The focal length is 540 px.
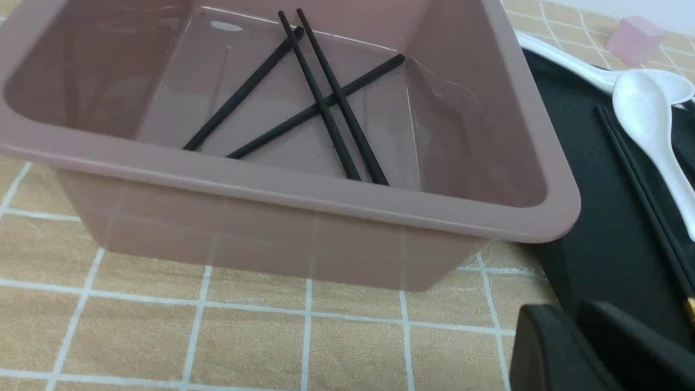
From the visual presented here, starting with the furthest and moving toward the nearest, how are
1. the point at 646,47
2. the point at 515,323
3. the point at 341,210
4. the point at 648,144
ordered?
the point at 646,47
the point at 648,144
the point at 515,323
the point at 341,210

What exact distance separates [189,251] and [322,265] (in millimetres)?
59

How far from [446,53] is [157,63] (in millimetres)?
186

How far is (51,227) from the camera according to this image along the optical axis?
0.25 metres

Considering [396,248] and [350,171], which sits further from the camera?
[350,171]

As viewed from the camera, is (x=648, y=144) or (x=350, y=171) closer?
(x=350, y=171)

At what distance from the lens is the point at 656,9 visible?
594mm

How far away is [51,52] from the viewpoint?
0.21m

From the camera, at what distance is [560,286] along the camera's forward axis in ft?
0.95

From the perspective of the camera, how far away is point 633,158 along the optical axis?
40.0cm

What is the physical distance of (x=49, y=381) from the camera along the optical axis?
0.20 metres

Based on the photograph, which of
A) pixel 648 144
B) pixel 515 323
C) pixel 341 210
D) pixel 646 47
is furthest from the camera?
pixel 646 47

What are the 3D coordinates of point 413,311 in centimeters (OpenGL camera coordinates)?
(3.3, -5.8, -26.6)

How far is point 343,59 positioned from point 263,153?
0.432 feet

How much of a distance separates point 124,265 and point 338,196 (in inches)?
4.72

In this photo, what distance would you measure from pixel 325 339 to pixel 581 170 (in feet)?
0.77

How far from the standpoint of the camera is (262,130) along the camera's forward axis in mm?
337

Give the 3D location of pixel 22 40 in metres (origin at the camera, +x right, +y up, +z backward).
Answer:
(-0.117, 0.056, -0.200)

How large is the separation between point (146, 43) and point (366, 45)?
17.8 centimetres

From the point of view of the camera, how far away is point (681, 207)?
0.36m

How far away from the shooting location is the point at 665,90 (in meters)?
0.42

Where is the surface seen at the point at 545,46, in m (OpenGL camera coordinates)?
(0.168, 0.127, -0.463)

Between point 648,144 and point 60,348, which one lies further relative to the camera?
point 648,144
